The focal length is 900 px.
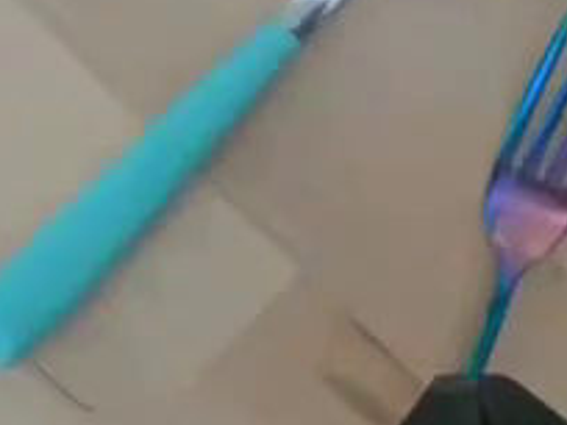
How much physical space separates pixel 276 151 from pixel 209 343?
0.056 metres

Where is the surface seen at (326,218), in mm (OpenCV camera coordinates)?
(12, 2, 237)

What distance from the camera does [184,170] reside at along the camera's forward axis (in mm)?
226

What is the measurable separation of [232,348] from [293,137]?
0.060m

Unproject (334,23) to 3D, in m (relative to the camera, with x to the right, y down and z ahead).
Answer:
(0.014, -0.048, 0.230)

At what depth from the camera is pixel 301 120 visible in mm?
235

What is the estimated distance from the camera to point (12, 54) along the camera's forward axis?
245 mm

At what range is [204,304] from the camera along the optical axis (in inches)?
9.66

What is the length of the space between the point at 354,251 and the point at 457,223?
28mm

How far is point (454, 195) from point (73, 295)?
0.328 ft

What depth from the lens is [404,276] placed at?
236 millimetres

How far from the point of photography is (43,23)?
242mm

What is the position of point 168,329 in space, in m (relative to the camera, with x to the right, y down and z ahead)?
(-0.030, 0.032, 0.248)

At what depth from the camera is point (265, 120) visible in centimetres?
23.6

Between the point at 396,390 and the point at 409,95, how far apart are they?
79 millimetres

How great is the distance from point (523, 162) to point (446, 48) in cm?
3.5

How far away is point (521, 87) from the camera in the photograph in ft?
0.737

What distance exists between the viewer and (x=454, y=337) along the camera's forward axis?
236 mm
